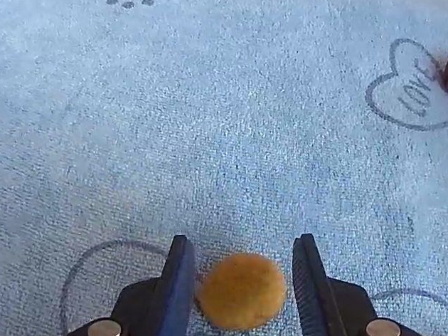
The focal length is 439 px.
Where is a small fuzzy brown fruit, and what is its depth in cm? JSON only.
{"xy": [243, 291], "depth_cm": 12.9}
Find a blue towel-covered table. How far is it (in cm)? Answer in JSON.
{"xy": [34, 93], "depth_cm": 18.9}
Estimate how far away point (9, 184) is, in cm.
15.6
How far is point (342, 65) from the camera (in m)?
0.244
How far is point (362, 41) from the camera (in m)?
0.260
